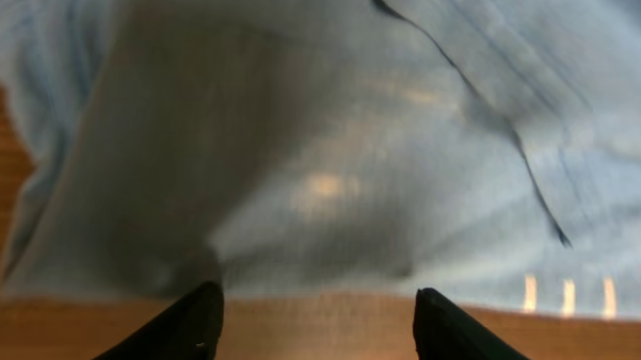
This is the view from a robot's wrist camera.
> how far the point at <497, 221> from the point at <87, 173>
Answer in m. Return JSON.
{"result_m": 0.130}
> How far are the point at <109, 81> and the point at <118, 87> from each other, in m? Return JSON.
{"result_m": 0.003}
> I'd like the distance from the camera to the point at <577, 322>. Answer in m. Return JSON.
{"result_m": 0.138}
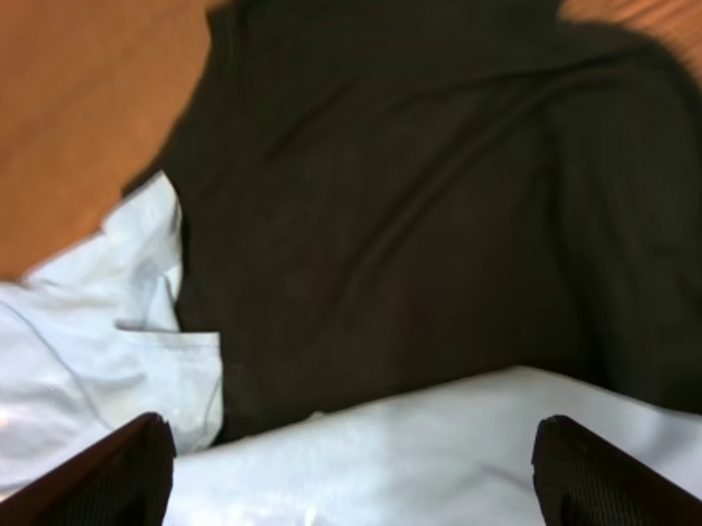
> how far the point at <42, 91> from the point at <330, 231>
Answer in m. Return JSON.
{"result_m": 0.242}
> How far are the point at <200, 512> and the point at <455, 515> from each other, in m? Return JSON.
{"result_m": 0.172}
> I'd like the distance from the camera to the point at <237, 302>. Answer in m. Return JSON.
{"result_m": 0.346}
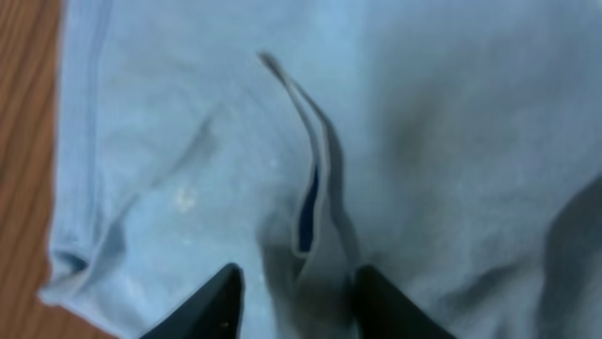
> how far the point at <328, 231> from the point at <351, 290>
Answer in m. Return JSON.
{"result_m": 0.022}
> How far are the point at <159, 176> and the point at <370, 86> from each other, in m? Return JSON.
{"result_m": 0.085}
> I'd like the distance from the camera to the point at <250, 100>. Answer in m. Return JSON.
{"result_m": 0.107}
